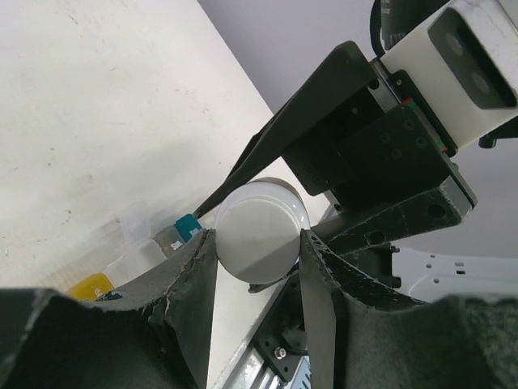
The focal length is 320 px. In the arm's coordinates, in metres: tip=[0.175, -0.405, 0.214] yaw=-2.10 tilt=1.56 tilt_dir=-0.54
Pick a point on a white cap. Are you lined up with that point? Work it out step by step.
White cap: pixel (261, 219)
Going straight down, the gripper lands at: (259, 236)
Error right in the picture ≈ -0.009 m
Error up in the picture ≈ 0.000 m
Picture right, in the arm's axes = (cos(yaw), sin(yaw)) = (cos(-2.10), sin(-2.10)) = (-0.505, -0.863)
Picture up, in the arm's axes = (-sin(yaw), cos(yaw)) = (0.863, -0.505)
Move = error right * picture right + error up * picture up = -0.009 * (-0.505, -0.863) + 0.000 * (0.863, -0.505) = (0.005, 0.008) m
New position = tip + move = (0.175, -0.405) + (0.005, 0.008) = (0.180, -0.397) m
Distance to move = sqrt(0.005^2 + 0.008^2) = 0.009 m
Lined up (within 0.02 m)? 0.009 < 0.02, so yes
